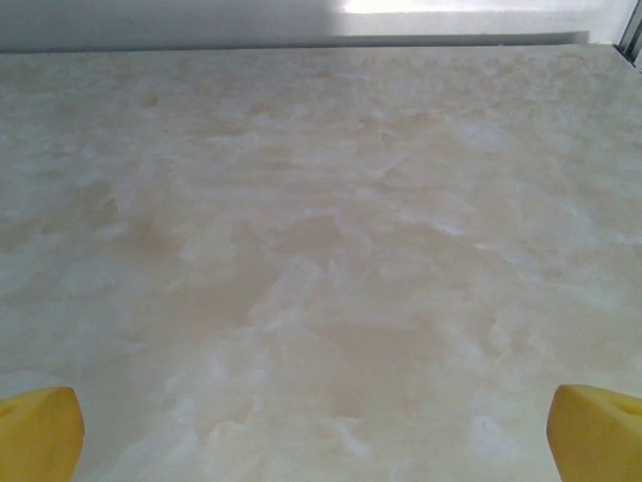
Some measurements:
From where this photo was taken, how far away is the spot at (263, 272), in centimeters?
22.9 centimeters

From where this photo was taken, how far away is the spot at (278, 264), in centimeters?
23.2 centimeters

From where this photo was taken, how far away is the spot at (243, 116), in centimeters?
32.3 centimeters

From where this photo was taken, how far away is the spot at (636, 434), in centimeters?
7.2 centimeters

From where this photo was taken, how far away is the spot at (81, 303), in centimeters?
21.6 centimeters

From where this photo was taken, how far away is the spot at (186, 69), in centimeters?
37.2 centimeters

